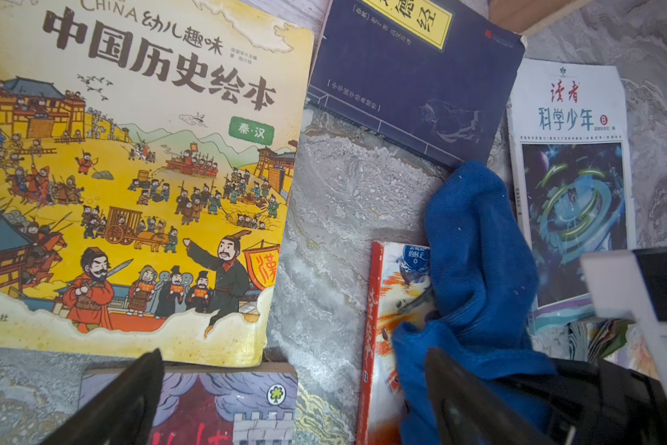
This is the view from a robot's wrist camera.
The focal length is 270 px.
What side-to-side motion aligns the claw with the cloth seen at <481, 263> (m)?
Right 0.150 m.
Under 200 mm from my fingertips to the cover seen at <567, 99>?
No.
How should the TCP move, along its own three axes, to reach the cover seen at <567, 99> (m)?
Right 0.307 m, up 0.053 m, forward 0.261 m.
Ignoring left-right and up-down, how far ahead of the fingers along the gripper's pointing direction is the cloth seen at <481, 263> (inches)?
4.5 in.
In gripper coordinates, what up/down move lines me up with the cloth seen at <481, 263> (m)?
Down 0.046 m.
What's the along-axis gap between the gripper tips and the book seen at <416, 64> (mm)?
195 mm.
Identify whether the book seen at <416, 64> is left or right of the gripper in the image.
Right.
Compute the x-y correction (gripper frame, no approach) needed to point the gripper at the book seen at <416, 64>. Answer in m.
Right 0.104 m, up 0.086 m.
